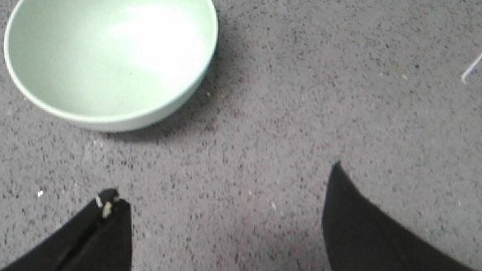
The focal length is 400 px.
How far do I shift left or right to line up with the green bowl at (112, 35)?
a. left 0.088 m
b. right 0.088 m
a
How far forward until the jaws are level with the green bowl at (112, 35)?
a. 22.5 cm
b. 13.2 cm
a
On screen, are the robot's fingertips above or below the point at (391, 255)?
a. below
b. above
b
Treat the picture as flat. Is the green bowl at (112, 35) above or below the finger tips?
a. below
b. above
b
